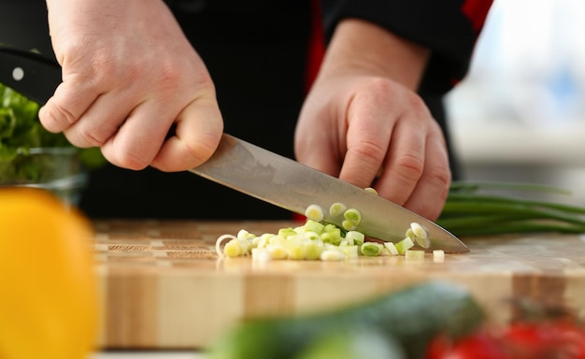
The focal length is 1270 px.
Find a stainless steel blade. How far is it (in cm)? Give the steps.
Location: (313, 192)
Opposite edges: (212, 156), (468, 250)
Size in pixels = sqrt((468 - 212)^2 + (250 - 156)^2) = 273 px
Actual size: about 17.5 cm
Depth = focal length * actual size / size in pixels = 1270 * 17.5 / 273 = 81.4 cm
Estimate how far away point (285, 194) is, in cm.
81.3
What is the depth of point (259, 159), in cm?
81.1
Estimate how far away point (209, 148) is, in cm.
79.4
